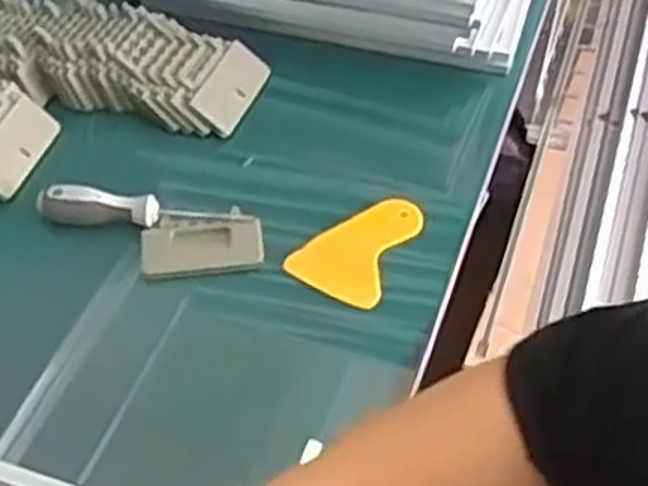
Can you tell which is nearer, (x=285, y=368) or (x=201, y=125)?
(x=201, y=125)

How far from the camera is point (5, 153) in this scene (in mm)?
708

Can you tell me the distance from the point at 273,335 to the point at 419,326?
16.6cm

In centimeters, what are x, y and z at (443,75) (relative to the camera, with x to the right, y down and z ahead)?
(10.0, -14.1, 79.6)

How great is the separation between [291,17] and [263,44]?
0.157 feet

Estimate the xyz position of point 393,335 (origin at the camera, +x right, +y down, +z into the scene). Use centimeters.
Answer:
(7.9, 10.4, 106.4)

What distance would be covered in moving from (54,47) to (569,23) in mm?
623

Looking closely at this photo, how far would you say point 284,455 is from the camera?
1084mm

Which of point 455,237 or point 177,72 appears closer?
point 177,72

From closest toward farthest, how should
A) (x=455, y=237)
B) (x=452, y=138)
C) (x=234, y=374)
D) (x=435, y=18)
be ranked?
(x=435, y=18)
(x=452, y=138)
(x=455, y=237)
(x=234, y=374)

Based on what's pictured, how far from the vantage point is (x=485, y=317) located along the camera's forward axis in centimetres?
104.1

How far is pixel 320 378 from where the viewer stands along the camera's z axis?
3.547 feet

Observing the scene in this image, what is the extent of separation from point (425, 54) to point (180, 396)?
1.654 feet

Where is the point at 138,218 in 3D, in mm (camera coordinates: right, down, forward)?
(-135, -18, 675)

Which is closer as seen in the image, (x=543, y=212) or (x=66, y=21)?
(x=66, y=21)

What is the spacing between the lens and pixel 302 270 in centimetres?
64.7

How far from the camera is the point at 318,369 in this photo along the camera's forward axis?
1080mm

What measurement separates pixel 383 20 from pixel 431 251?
0.942 ft

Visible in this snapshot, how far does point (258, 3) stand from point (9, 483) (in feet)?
1.438

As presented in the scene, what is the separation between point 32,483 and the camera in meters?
0.541

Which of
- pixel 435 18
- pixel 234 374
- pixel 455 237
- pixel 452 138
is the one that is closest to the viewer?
pixel 435 18

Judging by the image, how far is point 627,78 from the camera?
39.67 inches

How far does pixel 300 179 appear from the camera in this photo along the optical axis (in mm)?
917
